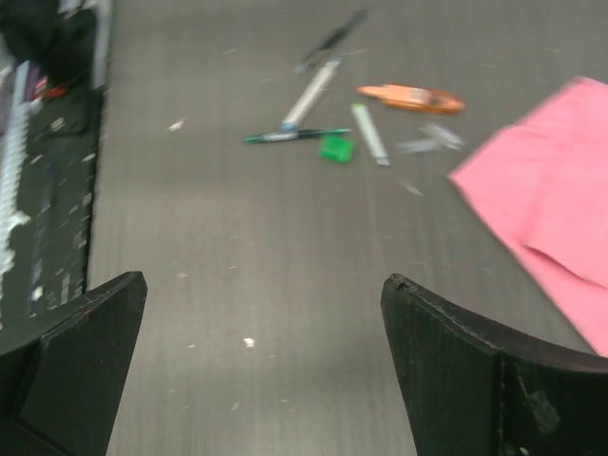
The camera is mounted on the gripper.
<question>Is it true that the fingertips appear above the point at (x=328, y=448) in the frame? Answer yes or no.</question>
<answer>Yes.</answer>
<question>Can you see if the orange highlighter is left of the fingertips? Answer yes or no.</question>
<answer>No</answer>
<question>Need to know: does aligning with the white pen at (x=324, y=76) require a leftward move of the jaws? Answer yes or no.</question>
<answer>No</answer>
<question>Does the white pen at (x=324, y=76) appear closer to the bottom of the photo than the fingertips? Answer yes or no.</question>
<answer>No.</answer>
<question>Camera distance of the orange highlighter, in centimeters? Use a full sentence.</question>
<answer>The camera sees the orange highlighter at a depth of 46.5 centimeters.</answer>
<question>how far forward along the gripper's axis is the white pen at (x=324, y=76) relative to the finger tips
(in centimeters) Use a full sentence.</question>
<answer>In the pointing direction, the distance still to close between the jaws and the white pen at (x=324, y=76) is 37.9 centimeters.</answer>
